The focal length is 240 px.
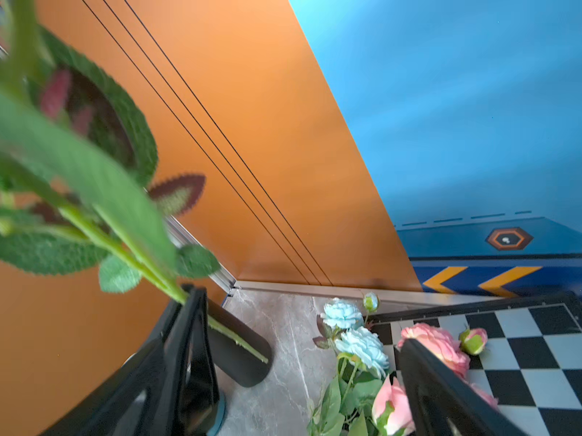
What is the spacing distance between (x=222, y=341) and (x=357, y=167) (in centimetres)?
38.0

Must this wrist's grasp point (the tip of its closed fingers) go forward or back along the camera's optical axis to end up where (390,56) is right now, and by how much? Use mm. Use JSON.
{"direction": "forward", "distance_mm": 156}

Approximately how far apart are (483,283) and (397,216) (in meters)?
0.18

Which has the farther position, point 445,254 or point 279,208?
point 279,208

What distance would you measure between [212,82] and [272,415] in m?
0.55

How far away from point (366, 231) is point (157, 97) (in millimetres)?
429

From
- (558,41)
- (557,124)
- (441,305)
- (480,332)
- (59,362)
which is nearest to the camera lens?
(558,41)

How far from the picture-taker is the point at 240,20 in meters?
0.28

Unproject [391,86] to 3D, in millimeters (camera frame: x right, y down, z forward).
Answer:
(110, -136, 271)

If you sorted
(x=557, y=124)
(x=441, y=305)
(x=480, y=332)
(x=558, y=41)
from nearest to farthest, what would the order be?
(x=558, y=41)
(x=557, y=124)
(x=480, y=332)
(x=441, y=305)

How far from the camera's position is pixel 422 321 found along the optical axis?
1.312 feet

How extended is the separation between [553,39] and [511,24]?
34 millimetres

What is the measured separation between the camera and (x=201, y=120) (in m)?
0.41

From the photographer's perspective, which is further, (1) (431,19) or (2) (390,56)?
(2) (390,56)

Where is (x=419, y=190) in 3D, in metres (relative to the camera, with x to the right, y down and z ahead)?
(0.178, -0.036, 0.346)

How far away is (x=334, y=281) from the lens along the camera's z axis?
601 millimetres

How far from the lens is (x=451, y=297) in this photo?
45.2 centimetres

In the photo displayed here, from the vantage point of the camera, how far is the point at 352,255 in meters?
0.51

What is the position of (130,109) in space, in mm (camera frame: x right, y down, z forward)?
(-59, -37, 87)

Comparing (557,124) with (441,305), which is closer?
(557,124)

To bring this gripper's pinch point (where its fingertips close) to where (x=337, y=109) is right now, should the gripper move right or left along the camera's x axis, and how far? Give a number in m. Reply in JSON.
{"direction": "right", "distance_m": 0.061}

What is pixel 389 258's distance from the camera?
466 mm

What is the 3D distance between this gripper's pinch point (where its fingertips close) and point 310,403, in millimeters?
433

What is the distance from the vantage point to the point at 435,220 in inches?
14.52

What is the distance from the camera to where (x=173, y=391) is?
0.408 ft

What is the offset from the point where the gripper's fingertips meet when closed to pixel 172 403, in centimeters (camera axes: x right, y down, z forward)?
(-5.6, 3.8, 2.6)

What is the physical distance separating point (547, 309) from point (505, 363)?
0.09 metres
